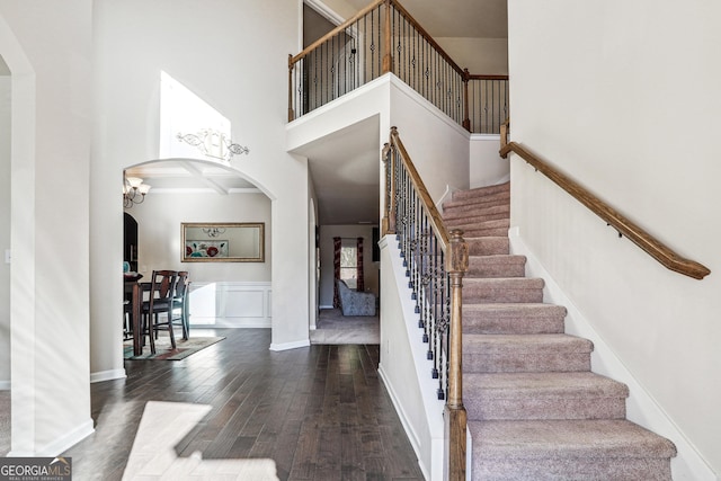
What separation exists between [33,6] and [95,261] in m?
2.49

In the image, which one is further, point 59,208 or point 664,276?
point 59,208

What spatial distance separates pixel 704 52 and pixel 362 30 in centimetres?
587

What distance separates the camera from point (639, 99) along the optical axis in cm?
214

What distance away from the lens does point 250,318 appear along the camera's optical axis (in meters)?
7.33

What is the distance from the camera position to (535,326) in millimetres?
2709

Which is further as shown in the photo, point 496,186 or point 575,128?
point 496,186

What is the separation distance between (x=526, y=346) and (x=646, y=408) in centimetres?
63

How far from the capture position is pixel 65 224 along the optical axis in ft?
8.25

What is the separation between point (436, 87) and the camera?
6.60m

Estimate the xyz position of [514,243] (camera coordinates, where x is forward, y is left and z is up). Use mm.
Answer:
(3541, -1373, -30)

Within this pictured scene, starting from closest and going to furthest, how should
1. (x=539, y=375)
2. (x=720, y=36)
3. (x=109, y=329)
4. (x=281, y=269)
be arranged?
(x=720, y=36) < (x=539, y=375) < (x=109, y=329) < (x=281, y=269)

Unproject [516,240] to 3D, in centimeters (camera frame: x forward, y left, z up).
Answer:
(351, -138, 0)

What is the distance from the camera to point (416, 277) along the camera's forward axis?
2744mm

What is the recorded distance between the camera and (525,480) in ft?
6.06

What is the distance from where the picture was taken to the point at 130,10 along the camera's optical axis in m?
4.32

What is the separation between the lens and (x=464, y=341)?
244 centimetres

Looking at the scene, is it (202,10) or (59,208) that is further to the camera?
(202,10)

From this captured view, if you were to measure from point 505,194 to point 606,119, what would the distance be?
1.90 m

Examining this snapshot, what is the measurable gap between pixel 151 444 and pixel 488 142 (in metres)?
5.15

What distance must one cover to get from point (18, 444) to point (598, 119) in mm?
3906

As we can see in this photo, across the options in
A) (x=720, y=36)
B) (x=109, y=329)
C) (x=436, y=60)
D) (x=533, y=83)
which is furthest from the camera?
(x=436, y=60)

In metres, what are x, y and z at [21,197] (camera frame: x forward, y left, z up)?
(2.24, 1.91, 0.24)
